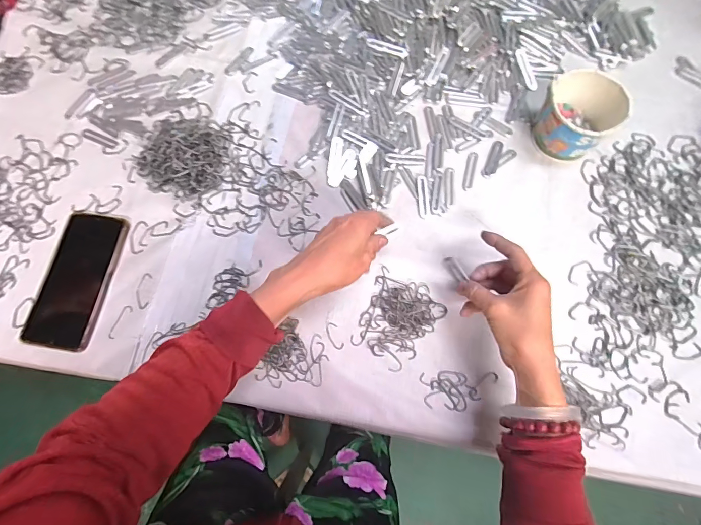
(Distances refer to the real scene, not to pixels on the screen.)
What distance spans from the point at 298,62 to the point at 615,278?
0.520m

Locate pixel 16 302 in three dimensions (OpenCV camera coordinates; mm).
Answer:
(-410, 49, 468)

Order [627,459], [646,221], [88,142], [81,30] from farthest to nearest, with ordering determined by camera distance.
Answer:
[81,30] > [88,142] > [646,221] > [627,459]

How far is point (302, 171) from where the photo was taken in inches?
20.35

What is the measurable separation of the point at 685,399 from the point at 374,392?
0.346 meters

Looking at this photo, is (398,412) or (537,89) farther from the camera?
(537,89)

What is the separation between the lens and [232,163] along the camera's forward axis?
1.696 feet

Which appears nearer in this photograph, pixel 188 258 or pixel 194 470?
pixel 188 258

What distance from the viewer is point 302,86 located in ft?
1.818

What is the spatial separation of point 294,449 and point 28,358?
853 mm

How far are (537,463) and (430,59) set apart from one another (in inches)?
20.37

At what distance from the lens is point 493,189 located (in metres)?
0.505

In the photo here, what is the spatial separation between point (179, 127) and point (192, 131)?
26mm

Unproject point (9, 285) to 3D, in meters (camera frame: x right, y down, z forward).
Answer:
(-0.425, 0.029, 0.475)

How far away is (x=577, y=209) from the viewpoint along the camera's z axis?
495 mm

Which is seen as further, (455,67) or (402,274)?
(455,67)

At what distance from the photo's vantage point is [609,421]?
418mm

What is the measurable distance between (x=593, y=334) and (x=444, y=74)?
0.399 m

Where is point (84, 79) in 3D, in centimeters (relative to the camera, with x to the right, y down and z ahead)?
(-40.0, -27.5, 57.3)

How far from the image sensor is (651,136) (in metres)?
0.523

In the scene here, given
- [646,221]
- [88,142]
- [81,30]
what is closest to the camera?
[646,221]

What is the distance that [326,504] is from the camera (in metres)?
0.540

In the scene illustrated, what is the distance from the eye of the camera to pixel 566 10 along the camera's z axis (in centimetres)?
58.3
